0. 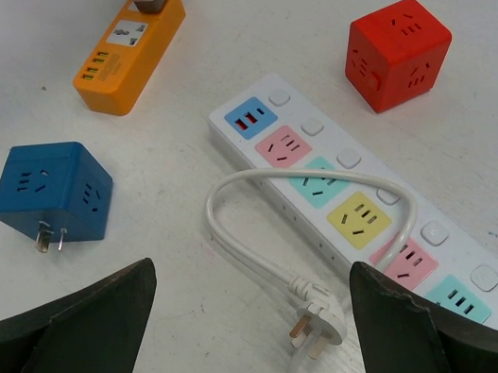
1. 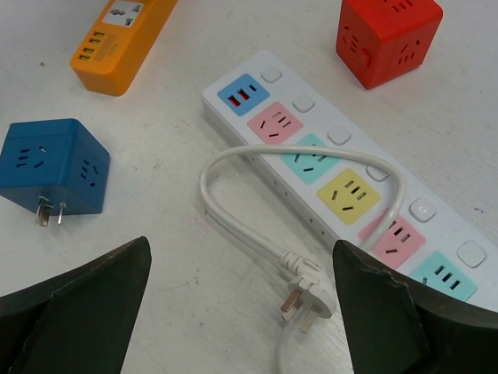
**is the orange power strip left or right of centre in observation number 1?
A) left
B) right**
A

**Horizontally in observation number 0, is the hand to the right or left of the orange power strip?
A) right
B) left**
A

